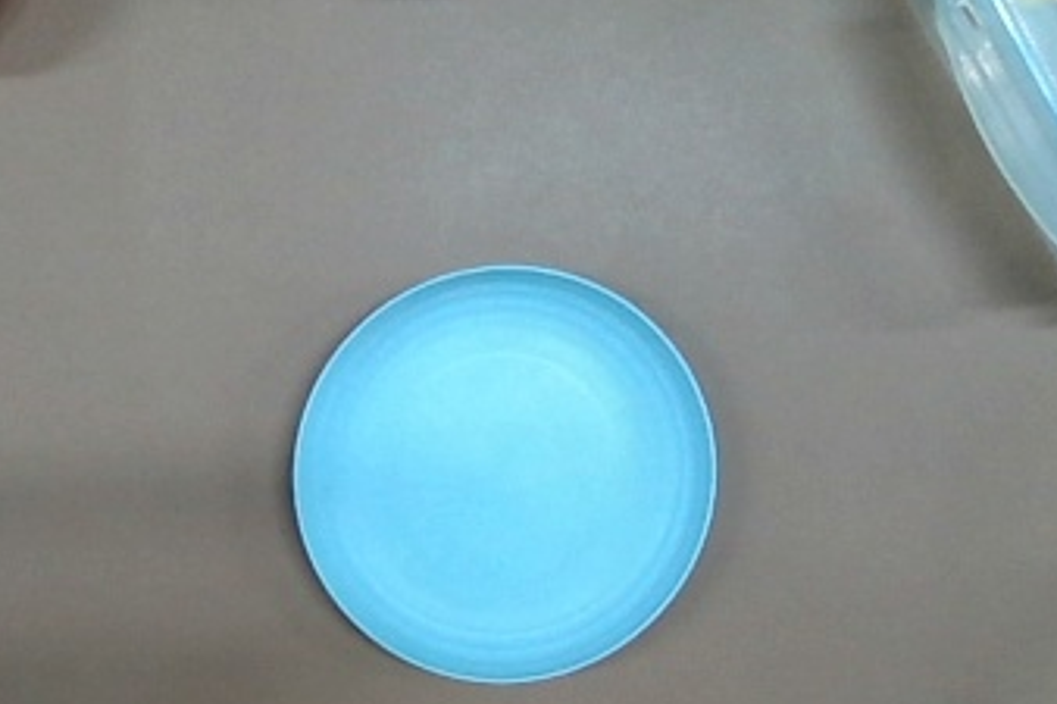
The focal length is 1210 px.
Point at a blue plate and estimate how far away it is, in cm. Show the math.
Pixel: (501, 474)
Endpoints: (292, 475), (717, 475)
Span in pixels = 717 - 292 = 425 px
Physical span: about 20.2 cm
Depth = focal length * physical span / span in pixels = 1210 * 20.2 / 425 = 57.5 cm
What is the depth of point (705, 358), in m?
0.578
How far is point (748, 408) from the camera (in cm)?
58.2
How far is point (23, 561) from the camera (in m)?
0.603
